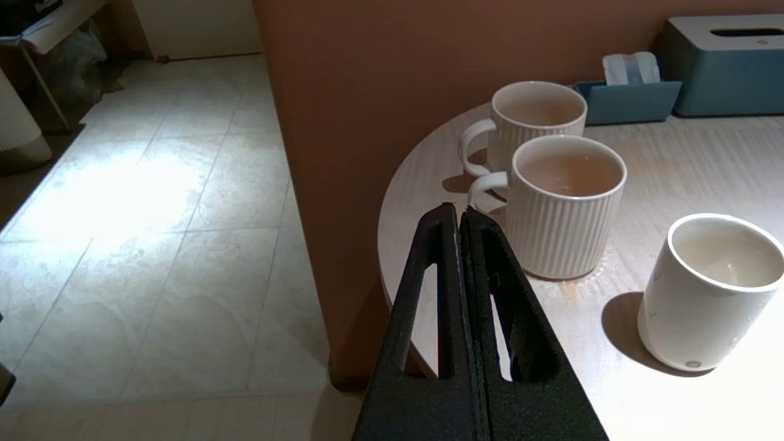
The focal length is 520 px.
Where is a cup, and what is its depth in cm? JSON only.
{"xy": [709, 293], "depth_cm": 32.7}
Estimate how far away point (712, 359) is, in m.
0.372
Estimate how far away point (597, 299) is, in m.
0.450
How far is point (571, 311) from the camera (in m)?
0.441
